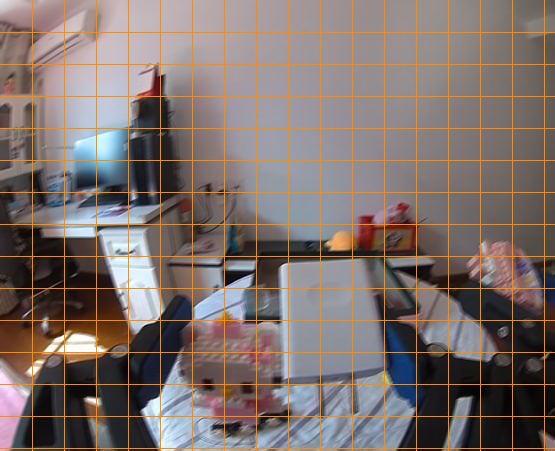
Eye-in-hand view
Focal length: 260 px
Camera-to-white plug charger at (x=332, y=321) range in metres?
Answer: 0.1
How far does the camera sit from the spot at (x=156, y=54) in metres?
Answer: 1.3
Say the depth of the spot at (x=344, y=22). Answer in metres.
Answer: 1.2
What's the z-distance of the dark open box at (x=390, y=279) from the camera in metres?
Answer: 0.5
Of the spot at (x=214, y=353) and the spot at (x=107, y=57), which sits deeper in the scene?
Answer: spot at (x=107, y=57)
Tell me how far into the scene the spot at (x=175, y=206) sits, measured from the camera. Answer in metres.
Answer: 1.4
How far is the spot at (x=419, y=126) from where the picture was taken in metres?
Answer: 1.4
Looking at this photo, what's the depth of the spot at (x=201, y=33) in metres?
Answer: 1.3
